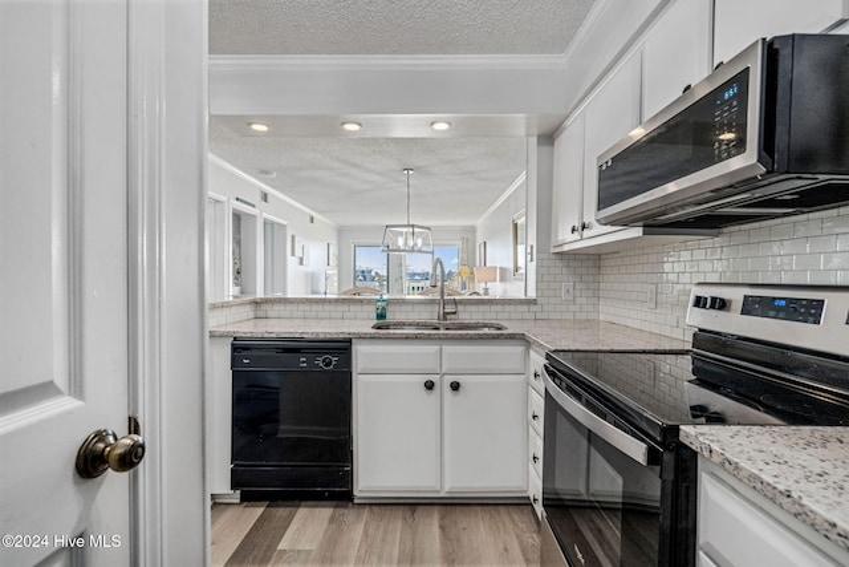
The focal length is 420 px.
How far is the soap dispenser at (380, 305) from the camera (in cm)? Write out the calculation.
Edges: (381, 292), (380, 321)
Physical size ≈ 17.8 cm
Size in pixels = sqrt((381 - 380)^2 + (321 - 292)^2) = 29 px
Distance = focal length * physical size / size in pixels = 420 * 17.8 / 29 = 257.8 cm
